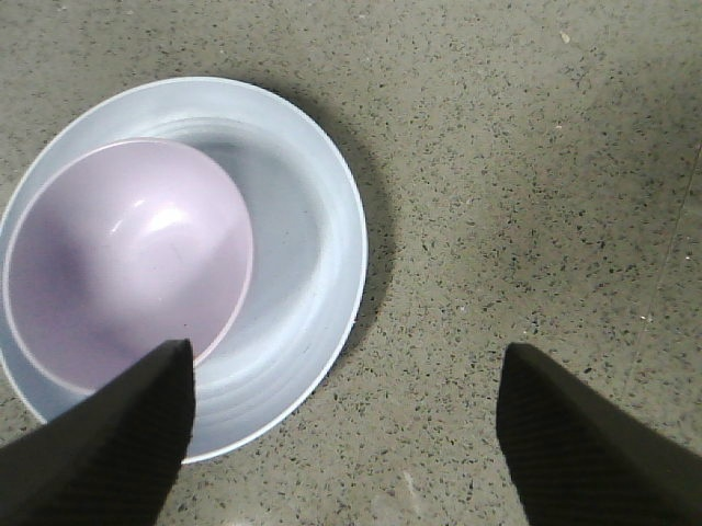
To sit at the horizontal centre of the frame, the bowl at pixel (129, 252) should move right.
The answer for where the plate at pixel (283, 342) is vertically in the image relative to the bowl at pixel (129, 252) is down.
Moving the bowl at pixel (129, 252) over to the plate at pixel (283, 342) requires a horizontal shift in the frame to the right.
